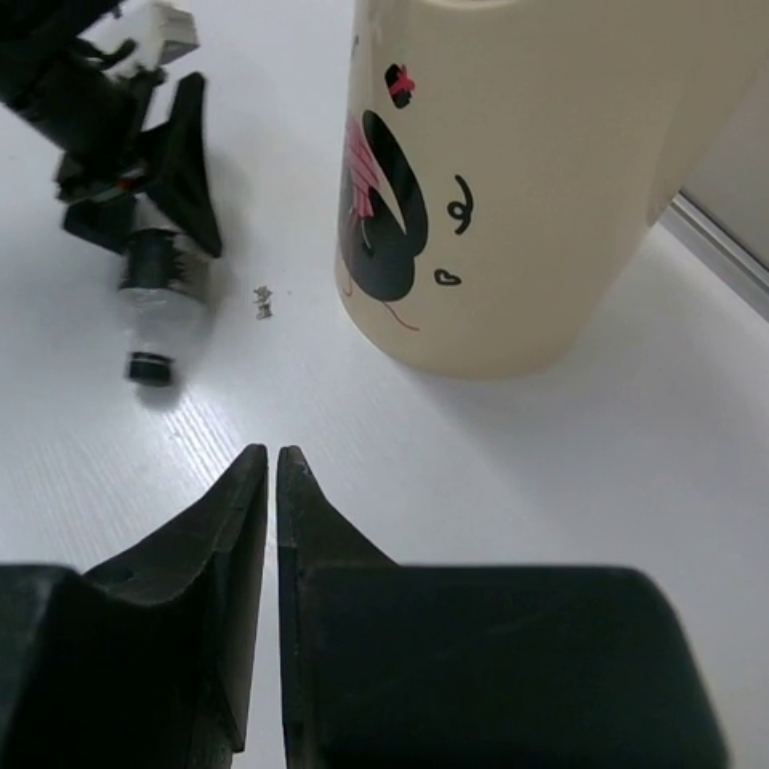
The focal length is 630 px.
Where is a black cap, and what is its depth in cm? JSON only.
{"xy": [149, 369], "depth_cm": 43.3}
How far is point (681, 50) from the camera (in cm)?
23.4
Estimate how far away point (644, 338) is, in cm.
46.3
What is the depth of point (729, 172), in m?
0.489
